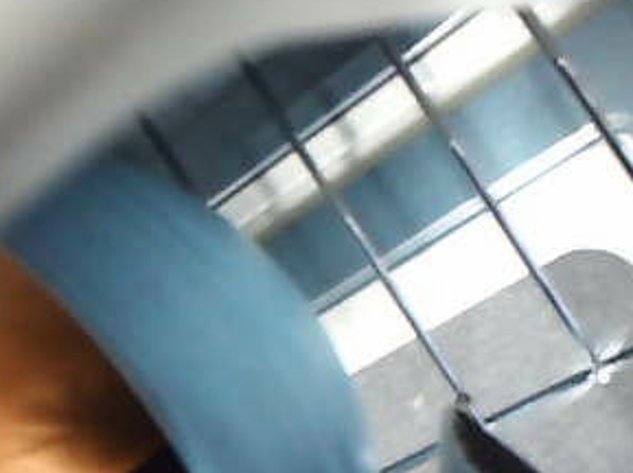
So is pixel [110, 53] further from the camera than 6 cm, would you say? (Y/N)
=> Y
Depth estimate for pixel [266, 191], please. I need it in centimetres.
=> 21.5 cm
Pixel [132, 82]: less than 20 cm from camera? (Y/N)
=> Y
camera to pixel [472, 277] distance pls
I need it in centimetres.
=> 20.1 cm
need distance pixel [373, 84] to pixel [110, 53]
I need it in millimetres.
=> 123 mm
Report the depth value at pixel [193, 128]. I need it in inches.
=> 8.6 in
